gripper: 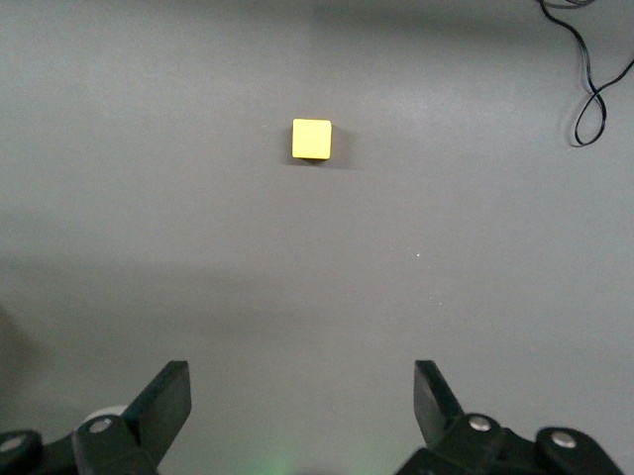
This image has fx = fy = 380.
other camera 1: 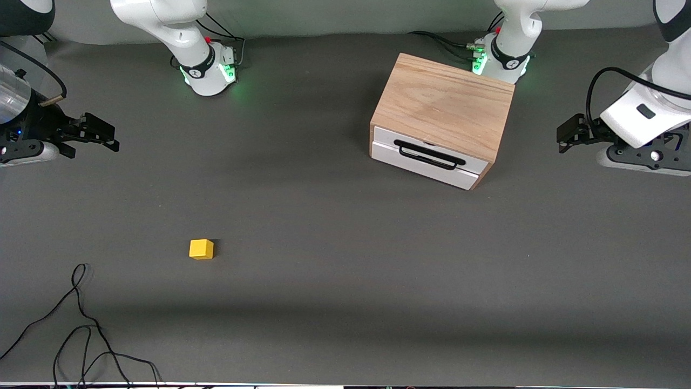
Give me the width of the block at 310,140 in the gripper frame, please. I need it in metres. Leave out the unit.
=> 0.054
